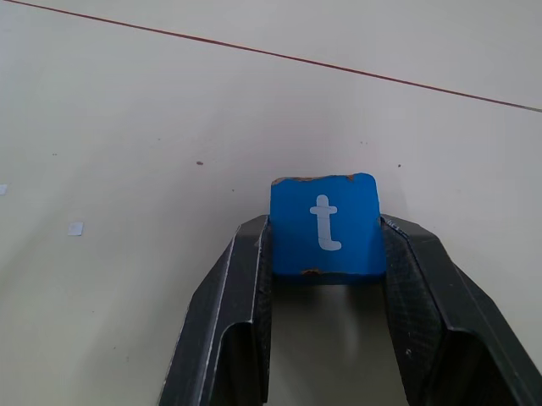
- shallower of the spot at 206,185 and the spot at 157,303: spot at 157,303
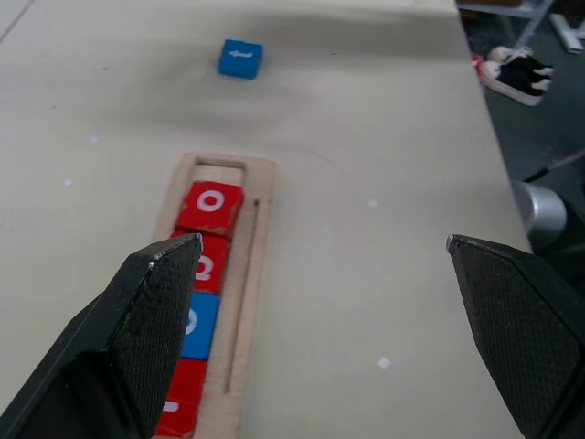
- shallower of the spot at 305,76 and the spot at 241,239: spot at 241,239
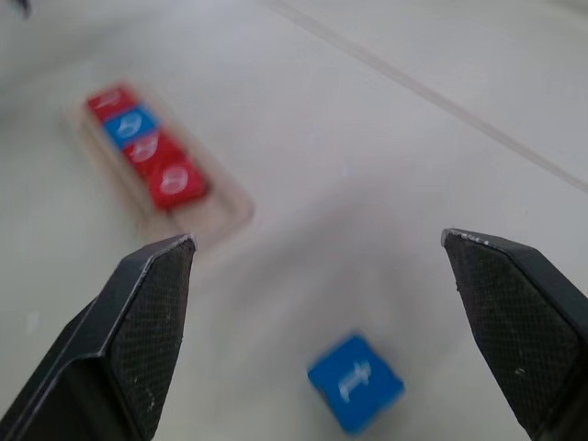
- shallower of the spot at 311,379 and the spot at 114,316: spot at 114,316
